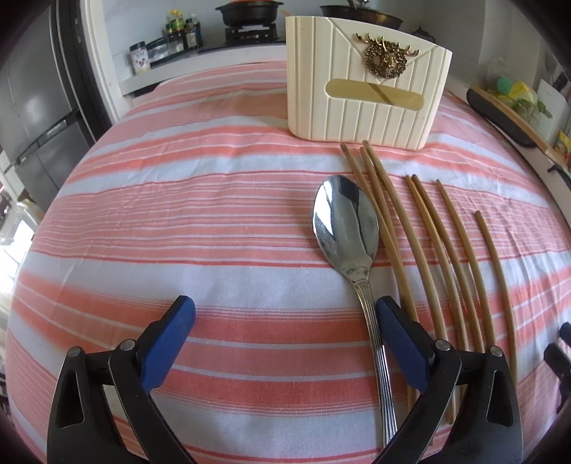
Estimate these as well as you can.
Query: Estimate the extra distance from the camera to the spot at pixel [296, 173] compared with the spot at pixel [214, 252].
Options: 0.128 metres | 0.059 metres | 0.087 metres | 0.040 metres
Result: 0.040 metres
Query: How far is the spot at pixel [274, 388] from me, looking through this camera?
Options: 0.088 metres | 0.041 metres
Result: 0.088 metres
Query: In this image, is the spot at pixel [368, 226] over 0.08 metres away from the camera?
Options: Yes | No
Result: Yes
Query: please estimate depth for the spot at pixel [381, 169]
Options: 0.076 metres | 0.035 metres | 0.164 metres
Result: 0.164 metres
